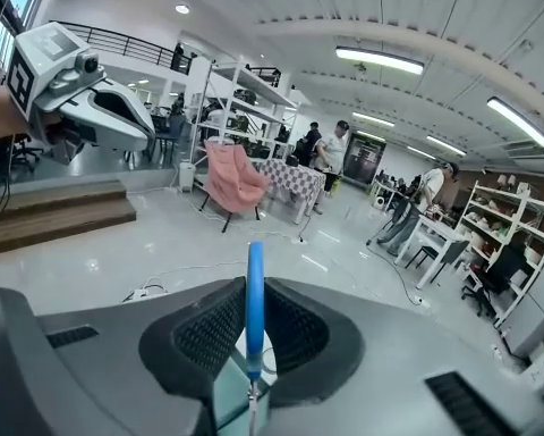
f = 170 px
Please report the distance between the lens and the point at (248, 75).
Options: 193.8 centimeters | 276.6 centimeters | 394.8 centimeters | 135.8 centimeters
193.8 centimeters
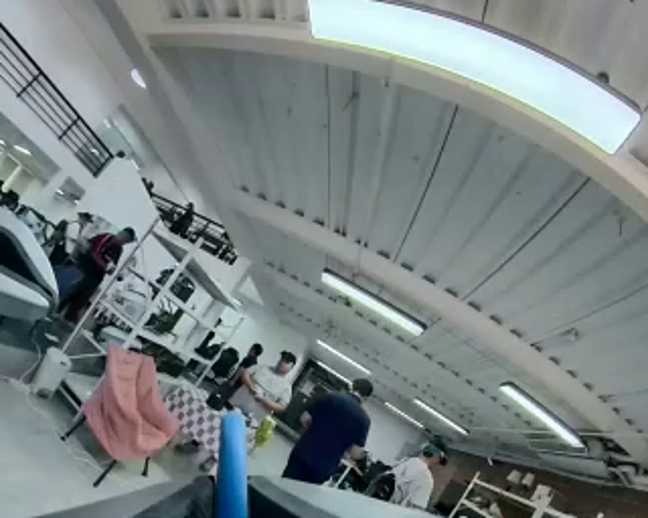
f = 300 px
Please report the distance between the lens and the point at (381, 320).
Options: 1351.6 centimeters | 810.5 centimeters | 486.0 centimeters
486.0 centimeters
